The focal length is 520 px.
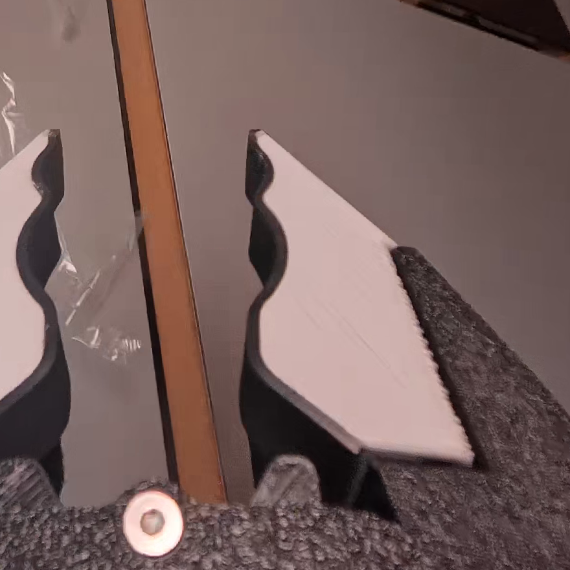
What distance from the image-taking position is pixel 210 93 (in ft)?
0.773

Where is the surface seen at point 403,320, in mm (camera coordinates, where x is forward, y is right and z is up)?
(88, 17, -4)

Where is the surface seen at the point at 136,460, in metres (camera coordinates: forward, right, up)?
(0.210, -0.059, -0.066)

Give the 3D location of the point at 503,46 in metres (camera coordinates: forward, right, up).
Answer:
(0.473, 0.181, 0.208)

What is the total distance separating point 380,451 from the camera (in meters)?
0.071

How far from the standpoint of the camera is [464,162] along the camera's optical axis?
0.369 m

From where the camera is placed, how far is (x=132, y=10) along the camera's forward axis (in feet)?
0.742

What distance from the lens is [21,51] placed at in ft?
0.684

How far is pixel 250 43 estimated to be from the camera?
0.264 metres

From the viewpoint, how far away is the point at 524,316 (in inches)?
14.07

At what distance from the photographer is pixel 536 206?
41.4 centimetres

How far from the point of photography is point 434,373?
0.268ft
